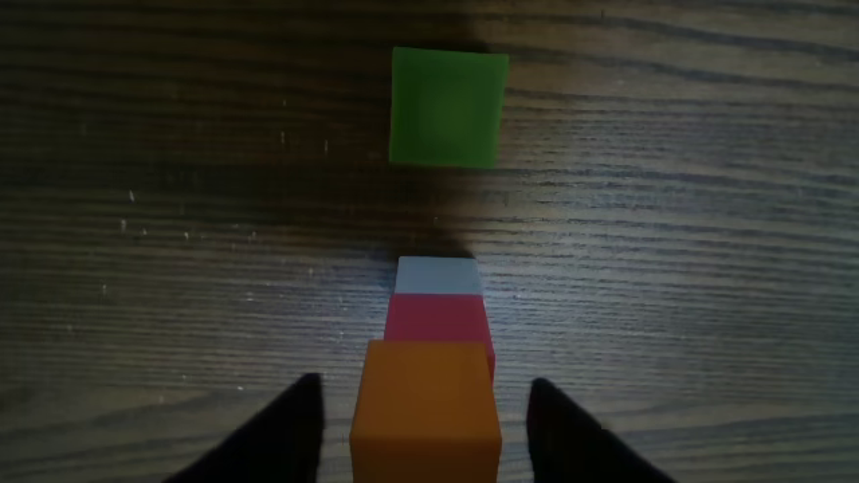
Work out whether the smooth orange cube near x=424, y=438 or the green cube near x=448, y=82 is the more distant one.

My answer is the green cube.

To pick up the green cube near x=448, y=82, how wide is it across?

The green cube near x=448, y=82: about 2.5 centimetres.

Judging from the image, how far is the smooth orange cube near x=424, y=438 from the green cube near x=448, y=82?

It comes to 7.4 centimetres.

